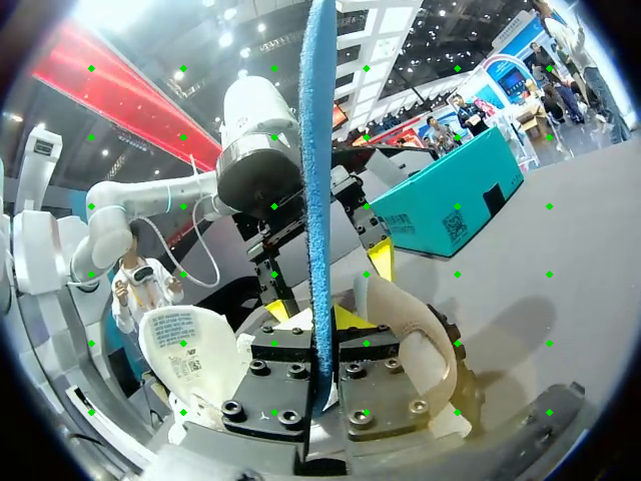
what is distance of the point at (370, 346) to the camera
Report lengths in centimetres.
About 7.1 cm

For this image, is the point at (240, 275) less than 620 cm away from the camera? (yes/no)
Yes

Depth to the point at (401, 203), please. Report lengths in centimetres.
About 37.8 cm

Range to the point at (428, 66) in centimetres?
About 526.2 cm

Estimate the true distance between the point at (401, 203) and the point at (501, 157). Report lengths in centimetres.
About 25.5 cm

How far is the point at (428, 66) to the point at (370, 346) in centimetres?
About 872.0 cm

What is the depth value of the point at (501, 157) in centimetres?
About 30.8 cm

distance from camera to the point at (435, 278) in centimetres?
About 28.4 cm

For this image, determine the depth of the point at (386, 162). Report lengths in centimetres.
About 75.8 cm

